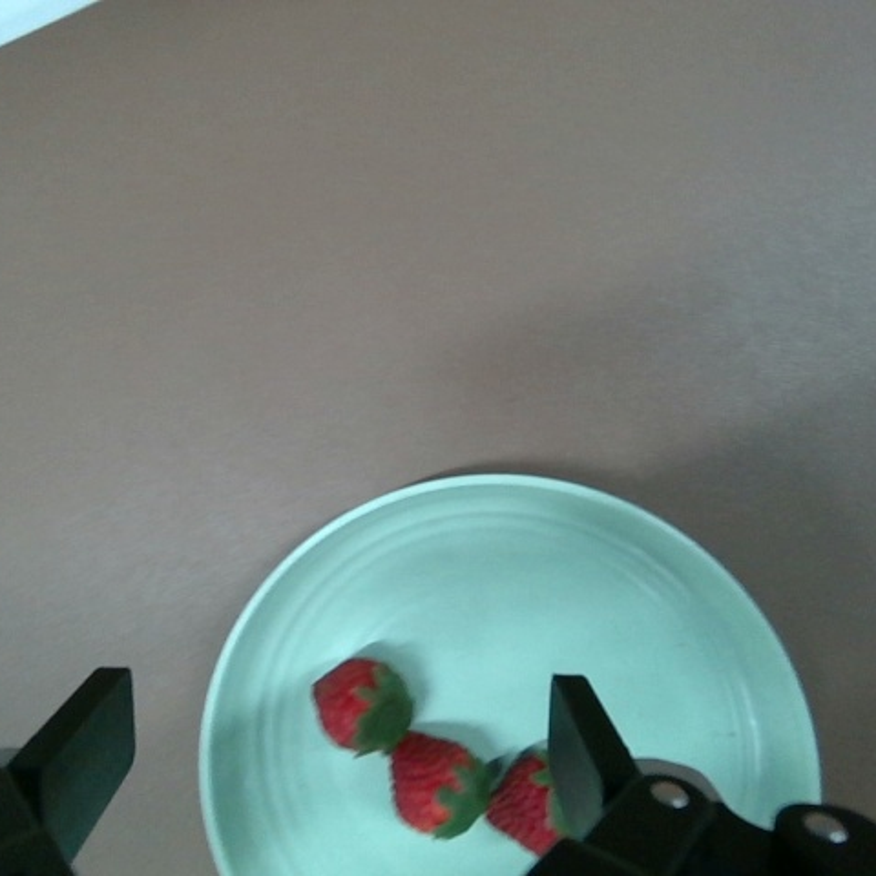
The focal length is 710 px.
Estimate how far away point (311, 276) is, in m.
0.263
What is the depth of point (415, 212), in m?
0.259
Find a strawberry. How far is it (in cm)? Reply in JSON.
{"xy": [440, 780], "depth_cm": 22.8}
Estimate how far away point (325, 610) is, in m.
0.251
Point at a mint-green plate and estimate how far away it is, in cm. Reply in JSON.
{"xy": [488, 583], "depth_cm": 25.0}
